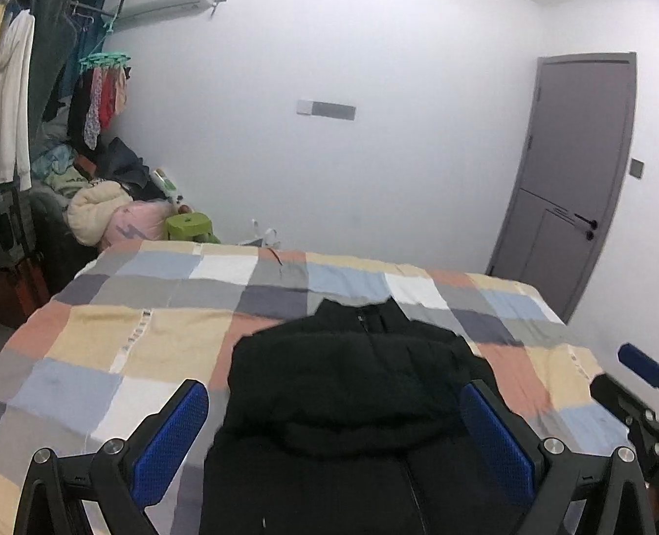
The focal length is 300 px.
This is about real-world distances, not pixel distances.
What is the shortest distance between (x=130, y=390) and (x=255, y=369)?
0.256 metres

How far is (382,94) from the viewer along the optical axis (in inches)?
62.20

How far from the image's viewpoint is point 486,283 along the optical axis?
101.9 cm

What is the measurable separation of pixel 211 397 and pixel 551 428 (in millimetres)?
707

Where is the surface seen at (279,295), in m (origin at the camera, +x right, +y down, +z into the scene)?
(-0.135, 0.074, 0.796)

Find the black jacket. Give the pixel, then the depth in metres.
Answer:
[340, 406], 0.377 metres

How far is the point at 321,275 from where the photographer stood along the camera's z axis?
0.922 metres

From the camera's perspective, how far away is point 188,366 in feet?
1.683

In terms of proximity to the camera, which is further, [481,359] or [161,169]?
[161,169]

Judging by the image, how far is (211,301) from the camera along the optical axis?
717mm

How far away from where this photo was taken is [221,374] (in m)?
0.514

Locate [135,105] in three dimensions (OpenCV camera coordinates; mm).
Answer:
(-1265, -1099, 1452)

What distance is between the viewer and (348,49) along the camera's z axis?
1447 millimetres

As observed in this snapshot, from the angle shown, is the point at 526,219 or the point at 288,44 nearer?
the point at 288,44

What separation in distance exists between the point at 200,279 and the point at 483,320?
0.843m

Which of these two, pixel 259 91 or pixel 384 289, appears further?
pixel 259 91

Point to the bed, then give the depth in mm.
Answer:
(96, 357), 463 mm

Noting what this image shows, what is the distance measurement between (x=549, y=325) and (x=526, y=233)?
1.130 meters

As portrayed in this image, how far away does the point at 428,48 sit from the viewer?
143.2 cm
